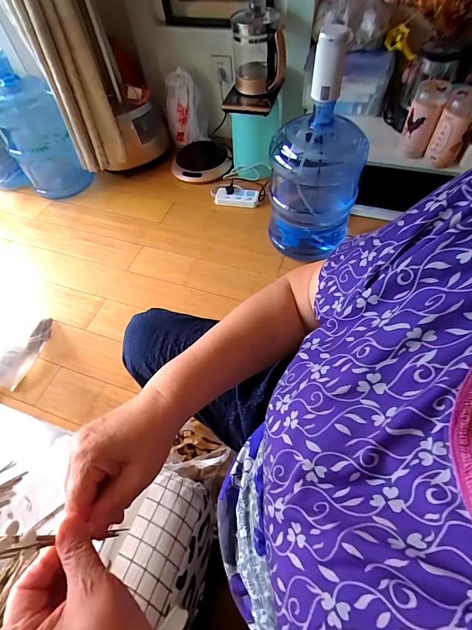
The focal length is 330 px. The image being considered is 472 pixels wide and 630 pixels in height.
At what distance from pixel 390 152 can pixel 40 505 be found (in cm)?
119.7

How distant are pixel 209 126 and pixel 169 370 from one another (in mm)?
1430

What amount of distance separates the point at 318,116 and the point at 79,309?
0.900 meters

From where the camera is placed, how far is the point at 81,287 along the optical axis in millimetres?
1139

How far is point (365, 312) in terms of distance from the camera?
0.252 metres

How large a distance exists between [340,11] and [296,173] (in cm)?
52.0

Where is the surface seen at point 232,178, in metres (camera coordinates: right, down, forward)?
(-0.012, -0.558, 1.353)

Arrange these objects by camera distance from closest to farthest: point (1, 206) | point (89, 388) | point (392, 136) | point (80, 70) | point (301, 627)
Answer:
point (301, 627) → point (89, 388) → point (392, 136) → point (80, 70) → point (1, 206)

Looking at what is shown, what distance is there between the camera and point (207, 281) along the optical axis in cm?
111.1

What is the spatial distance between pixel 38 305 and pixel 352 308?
1.142 meters

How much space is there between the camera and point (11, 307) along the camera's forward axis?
1104 mm

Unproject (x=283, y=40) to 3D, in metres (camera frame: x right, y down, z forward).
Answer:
(0.147, -0.854, 1.034)

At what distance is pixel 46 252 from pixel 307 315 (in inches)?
46.90

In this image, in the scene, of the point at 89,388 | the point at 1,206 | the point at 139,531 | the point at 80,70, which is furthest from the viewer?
the point at 1,206

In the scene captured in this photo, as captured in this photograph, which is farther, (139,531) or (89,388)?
(89,388)

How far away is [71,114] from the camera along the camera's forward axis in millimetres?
1206

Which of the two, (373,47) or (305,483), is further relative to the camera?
(373,47)

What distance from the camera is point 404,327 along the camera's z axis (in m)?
0.211

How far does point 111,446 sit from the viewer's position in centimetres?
26.1

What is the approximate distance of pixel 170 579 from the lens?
0.379 m

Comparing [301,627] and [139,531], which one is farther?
[139,531]

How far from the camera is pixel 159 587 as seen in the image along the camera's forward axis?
1.223ft

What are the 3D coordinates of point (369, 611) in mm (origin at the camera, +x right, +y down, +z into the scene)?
(67, 148, 166)
